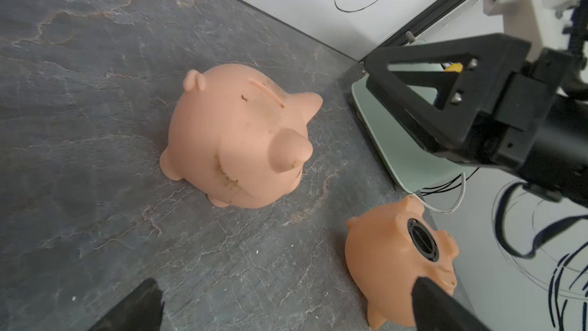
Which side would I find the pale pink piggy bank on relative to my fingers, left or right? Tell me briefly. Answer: Left for the pale pink piggy bank.
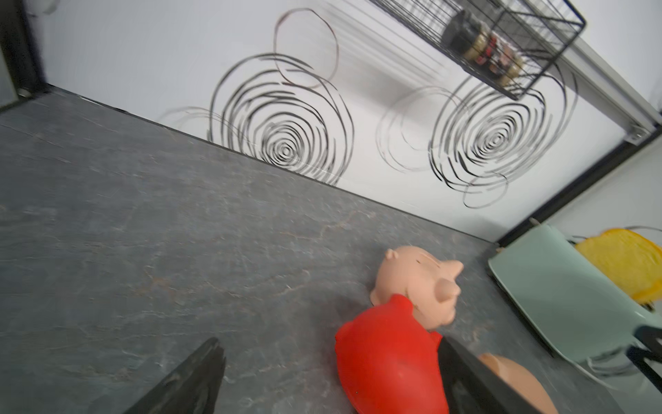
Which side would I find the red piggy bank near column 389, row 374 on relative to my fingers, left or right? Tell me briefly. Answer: Right for the red piggy bank near column 389, row 374.
